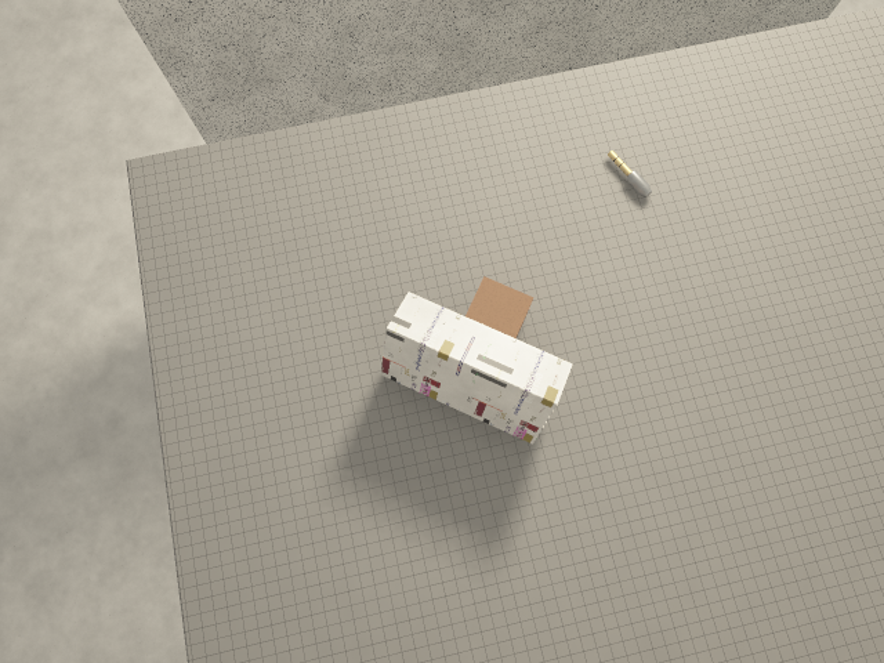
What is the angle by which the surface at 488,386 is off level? Roughly 70°
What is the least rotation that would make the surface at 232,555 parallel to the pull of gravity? Roughly 90°
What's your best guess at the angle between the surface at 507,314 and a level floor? Roughly 0°
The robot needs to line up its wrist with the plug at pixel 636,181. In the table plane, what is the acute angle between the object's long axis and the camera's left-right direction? Roughly 53°
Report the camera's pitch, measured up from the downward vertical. Roughly 16°
